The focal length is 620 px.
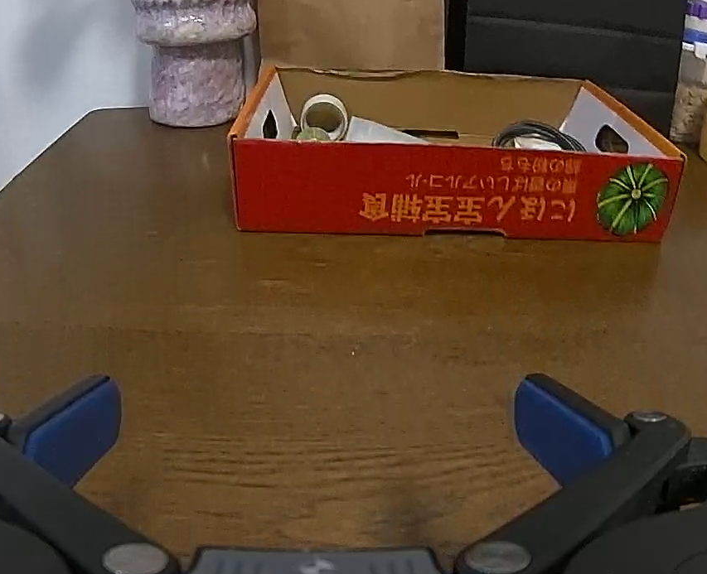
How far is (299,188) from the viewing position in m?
0.415

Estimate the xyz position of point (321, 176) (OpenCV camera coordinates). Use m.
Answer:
(-0.021, -0.073, 0.408)

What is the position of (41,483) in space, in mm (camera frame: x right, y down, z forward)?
(-42, 28, 74)

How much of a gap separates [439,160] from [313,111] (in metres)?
0.232

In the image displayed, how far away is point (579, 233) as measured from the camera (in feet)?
1.417

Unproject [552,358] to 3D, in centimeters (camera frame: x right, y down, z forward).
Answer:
(10.9, 4.0, 32.6)

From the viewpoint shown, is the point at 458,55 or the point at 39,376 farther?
the point at 458,55

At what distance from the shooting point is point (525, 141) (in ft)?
1.712

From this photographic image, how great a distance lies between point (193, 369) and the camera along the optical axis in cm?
31.1

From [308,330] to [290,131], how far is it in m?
0.305

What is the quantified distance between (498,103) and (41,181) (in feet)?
1.491

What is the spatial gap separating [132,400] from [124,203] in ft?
0.776

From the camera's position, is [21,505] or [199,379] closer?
[21,505]

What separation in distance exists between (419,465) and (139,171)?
0.396 m

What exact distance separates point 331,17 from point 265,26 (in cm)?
7.7

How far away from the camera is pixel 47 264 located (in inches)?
15.33

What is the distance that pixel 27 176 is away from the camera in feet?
1.696

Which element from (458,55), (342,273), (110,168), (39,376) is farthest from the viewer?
(458,55)

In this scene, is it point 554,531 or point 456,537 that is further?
point 456,537

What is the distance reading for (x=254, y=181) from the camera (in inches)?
16.25

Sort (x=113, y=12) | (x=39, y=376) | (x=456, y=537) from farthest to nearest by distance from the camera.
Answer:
(x=113, y=12) → (x=39, y=376) → (x=456, y=537)

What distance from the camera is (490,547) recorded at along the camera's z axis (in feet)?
0.215

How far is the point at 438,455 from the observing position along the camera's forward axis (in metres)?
0.267
